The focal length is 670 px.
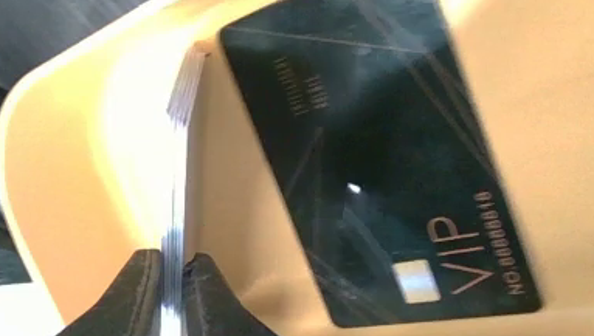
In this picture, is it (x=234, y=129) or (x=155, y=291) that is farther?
(x=234, y=129)

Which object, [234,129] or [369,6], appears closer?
[369,6]

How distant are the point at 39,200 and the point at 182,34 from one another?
60 millimetres

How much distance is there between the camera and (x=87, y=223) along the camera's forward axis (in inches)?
7.41

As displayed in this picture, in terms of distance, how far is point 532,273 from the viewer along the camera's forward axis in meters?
0.155

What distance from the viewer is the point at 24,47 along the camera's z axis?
212 mm

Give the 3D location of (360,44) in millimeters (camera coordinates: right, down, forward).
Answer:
(13, -28, 155)

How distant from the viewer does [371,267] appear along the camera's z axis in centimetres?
17.2

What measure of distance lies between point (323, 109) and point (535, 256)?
0.185 ft

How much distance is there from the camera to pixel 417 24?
0.149m

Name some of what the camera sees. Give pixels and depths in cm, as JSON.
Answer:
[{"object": "black credit card", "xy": [380, 130], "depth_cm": 16.0}]

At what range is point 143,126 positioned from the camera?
0.188 metres

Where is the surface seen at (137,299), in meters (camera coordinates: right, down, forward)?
(-0.027, 0.022, 0.108)

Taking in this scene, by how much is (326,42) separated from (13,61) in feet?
0.388

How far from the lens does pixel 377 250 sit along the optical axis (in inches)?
6.69

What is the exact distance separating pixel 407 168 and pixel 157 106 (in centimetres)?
7.0

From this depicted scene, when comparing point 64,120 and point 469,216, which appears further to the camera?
point 64,120

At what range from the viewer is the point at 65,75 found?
0.171 m
